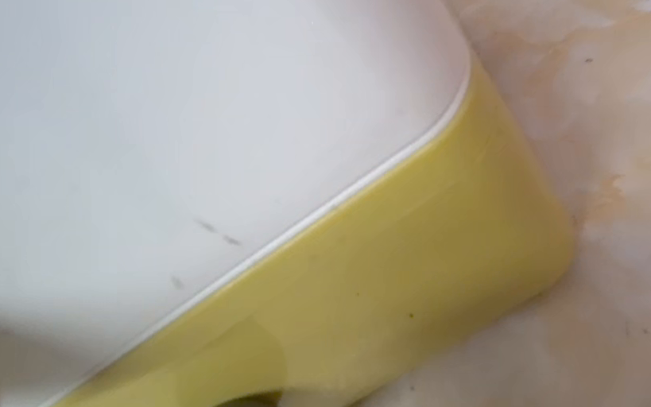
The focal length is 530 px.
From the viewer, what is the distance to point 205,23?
0.226 ft

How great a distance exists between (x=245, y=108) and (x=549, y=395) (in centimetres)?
10.4

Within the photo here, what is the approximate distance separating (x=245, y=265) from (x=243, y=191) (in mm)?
17

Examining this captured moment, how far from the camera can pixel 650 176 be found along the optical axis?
137 millimetres

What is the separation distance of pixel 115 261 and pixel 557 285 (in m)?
0.108

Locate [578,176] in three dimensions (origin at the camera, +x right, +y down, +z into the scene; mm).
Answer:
(77, -8, 151)

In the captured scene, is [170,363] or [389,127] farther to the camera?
[170,363]

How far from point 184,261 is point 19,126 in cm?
3.1

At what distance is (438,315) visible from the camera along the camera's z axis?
0.430 ft

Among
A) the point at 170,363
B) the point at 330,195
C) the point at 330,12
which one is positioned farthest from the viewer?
the point at 170,363

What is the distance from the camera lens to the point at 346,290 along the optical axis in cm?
11.3

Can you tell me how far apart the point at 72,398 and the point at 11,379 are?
0.014 metres

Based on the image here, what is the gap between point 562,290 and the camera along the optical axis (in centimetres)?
13.8

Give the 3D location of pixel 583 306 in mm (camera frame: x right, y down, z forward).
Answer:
(70, 26, 133)

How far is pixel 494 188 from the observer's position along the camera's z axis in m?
0.102

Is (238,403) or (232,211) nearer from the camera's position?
(232,211)

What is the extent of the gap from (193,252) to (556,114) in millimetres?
124

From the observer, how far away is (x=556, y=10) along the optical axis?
18.3 cm

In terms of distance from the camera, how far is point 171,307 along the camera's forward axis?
10.4 cm

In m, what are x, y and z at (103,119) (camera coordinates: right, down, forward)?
(-0.026, -0.009, 0.075)

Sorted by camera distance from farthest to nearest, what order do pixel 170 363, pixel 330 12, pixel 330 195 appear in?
pixel 170 363
pixel 330 195
pixel 330 12

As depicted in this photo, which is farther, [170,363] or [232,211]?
[170,363]

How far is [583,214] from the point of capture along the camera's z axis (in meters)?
0.145
